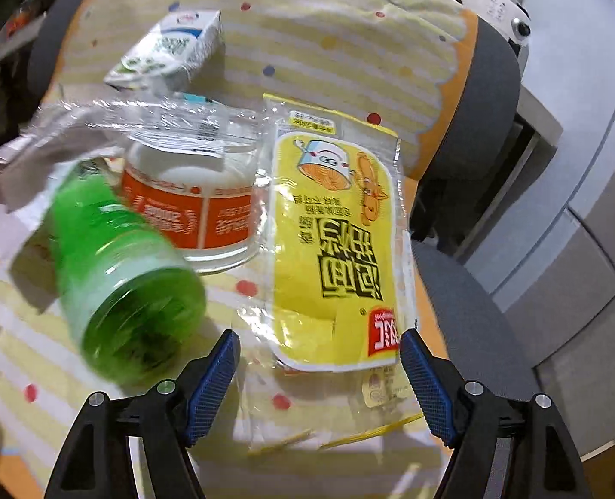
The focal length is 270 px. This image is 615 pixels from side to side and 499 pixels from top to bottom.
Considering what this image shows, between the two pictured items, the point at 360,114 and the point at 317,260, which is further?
the point at 360,114

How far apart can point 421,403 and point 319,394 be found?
0.222ft

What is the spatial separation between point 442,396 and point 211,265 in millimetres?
159

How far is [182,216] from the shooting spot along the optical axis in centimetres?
14.8

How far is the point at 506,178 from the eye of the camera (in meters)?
0.39

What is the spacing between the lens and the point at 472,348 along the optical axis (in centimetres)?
18.9

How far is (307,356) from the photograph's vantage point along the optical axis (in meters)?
0.10

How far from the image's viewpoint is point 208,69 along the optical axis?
0.21 m

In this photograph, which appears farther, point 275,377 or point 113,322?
point 275,377

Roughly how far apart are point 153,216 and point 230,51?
0.633ft

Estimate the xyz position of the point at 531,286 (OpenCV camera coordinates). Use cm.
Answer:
(40.9, 6.0, 35.2)

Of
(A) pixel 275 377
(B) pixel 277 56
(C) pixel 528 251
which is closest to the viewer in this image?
(A) pixel 275 377

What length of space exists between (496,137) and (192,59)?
13.83 inches

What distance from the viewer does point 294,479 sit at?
90mm

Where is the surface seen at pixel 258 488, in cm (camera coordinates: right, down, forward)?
(-2.4, 10.7, 8.2)

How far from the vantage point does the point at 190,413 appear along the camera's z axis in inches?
2.39

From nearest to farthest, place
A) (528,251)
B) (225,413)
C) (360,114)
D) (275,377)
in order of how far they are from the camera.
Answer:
(225,413) → (275,377) → (360,114) → (528,251)

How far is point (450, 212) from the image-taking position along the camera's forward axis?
57.3 cm

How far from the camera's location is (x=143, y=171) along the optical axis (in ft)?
0.44

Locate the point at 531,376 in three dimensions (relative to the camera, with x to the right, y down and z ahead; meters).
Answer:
(0.231, 0.127, 0.175)

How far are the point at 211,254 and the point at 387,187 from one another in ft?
0.40

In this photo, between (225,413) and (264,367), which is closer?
(225,413)

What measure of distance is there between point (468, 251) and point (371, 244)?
1.811 feet
